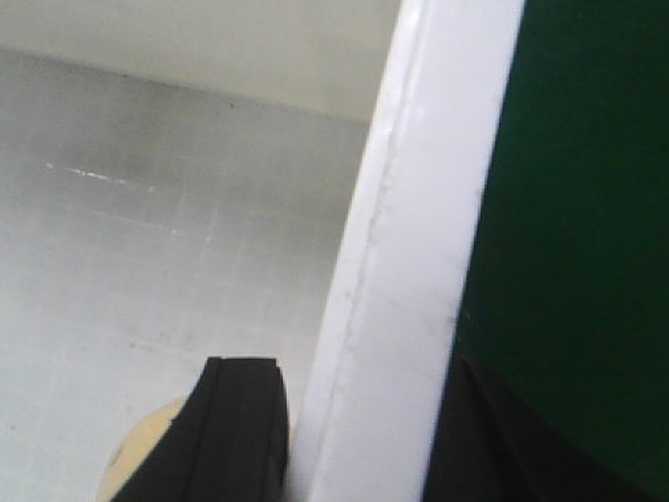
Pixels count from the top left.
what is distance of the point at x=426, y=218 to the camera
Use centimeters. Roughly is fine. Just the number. 10
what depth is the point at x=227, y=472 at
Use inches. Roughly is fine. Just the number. 4
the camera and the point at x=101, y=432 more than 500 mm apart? no
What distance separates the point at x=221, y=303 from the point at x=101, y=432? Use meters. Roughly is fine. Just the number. 0.09
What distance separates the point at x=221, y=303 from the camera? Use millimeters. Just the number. 324
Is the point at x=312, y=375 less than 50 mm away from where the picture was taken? no
